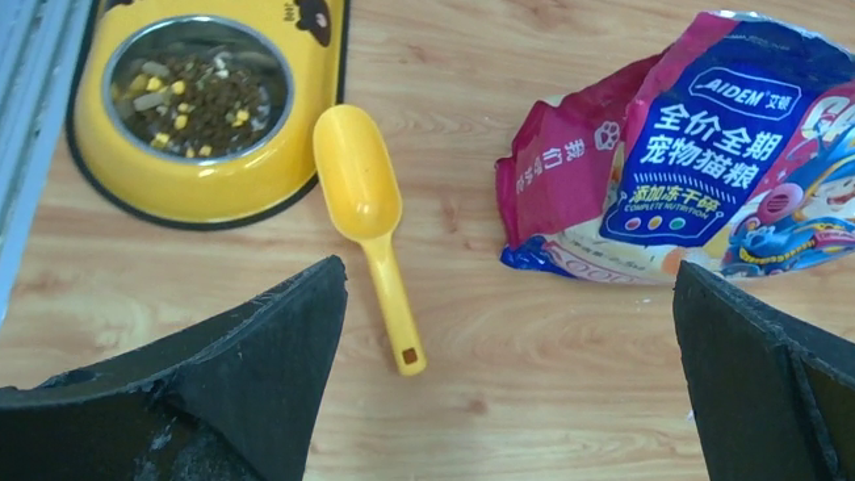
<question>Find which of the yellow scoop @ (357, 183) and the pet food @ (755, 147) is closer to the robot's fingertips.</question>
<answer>the pet food</answer>
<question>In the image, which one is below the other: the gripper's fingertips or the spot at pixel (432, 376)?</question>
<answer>the spot at pixel (432, 376)</answer>
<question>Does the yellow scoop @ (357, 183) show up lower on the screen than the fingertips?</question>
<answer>no</answer>
